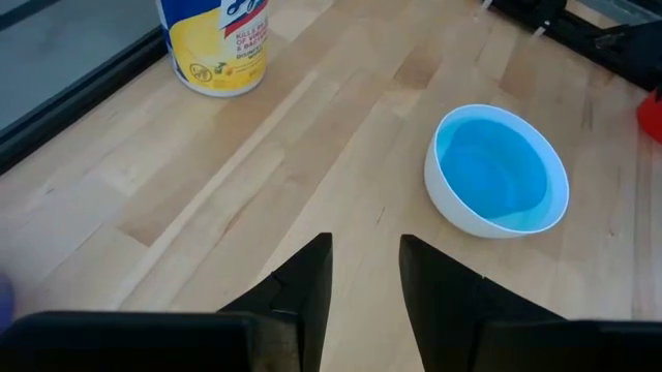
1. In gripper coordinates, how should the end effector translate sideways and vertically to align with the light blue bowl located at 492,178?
17.9 centimetres to the right and 6.8 centimetres down.
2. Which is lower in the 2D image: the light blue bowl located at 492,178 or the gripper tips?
The gripper tips.
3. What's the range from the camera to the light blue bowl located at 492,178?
40.0 centimetres.
